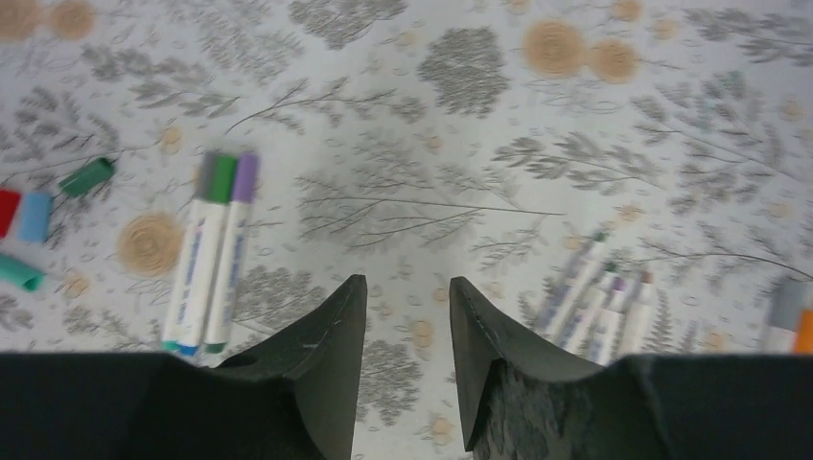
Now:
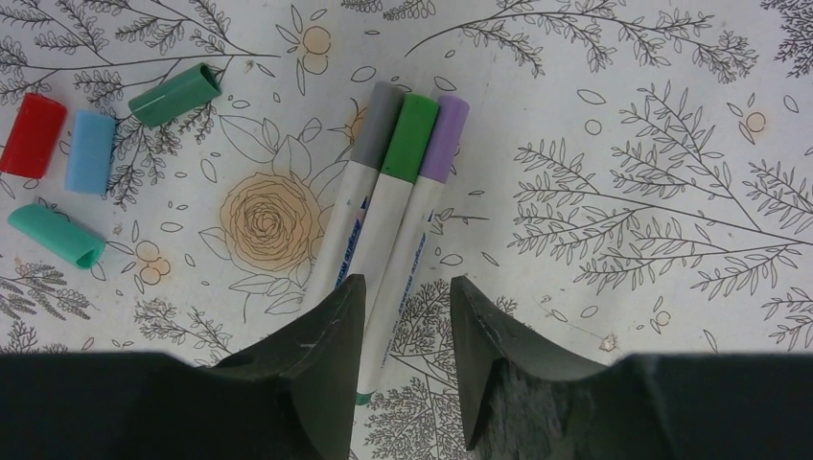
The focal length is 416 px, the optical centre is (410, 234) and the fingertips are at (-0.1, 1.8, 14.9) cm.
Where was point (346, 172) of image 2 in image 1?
[192, 206]
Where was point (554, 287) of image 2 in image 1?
[332, 260]
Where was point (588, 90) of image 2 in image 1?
[331, 139]
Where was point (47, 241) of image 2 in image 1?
[4, 276]
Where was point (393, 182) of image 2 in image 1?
[216, 207]
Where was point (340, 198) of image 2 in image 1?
[189, 223]
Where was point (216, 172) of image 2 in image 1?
[114, 220]
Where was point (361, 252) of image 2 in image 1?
[202, 254]
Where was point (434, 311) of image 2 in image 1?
[258, 287]
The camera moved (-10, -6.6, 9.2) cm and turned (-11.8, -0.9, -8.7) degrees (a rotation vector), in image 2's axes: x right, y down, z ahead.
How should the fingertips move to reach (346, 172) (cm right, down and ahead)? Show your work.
Same point in image 1: (192, 206)
Lens distortion: small
Corrected for the turn = (192, 206) rotated by (11.8, 0.9, 8.7) degrees = (204, 84)
Shift in x = 204 − 346 = -142 px
Pixels from centre = 204 − 410 = -206 px
Depth = (focal length × move right − pixels from centre × move ahead) / shift = (416 × (-10) − (-206) × 9.2) / (-142) = (-4160 − (-1895.2)) / (-142) = -2264.8 / (-142) = 15.9 cm
Right of the camera = (x − centre x) × depth / focal length = (346 − 410) × 15.9 / 416 = -2.4 cm
Down from the camera = (y − centre y) × depth / focal length = (172 − 234) × 15.9 / 416 = -2.4 cm
From the fingertips = (right, down, depth) − fingertips = (-2.4, -2.4, 15.9) − (-0.1, 1.8, 14.9) = (-2.3, -4.2, 1.0) cm
Between the fingers? no
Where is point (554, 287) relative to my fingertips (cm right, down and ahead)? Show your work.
Same point in image 1: (332, 260)
Lens distortion: small
Corrected for the turn = (332, 260) rotated by (11.8, 0.9, 8.7) degrees = (341, 162)
Shift in x = 341 − 554 = -213 px
Pixels from centre = 341 − 410 = -69 px
Depth = (focal length × move right − pixels from centre × move ahead) / shift = (416 × (-10) − (-69) × 9.2) / (-213) = (-4160 − (-634.8)) / (-213) = -3525.2 / (-213) = 16.6 cm
Right of the camera = (x − centre x) × depth / focal length = (554 − 410) × 16.6 / 416 = 5.7 cm
Down from the camera = (y − centre y) × depth / focal length = (287 − 234) × 16.6 / 416 = 2.1 cm
From the fingertips = (right, down, depth) − fingertips = (5.7, 2.1, 16.6) − (-0.1, 1.8, 14.9) = (5.8, 0.3, 1.7) cm
Between the fingers? no
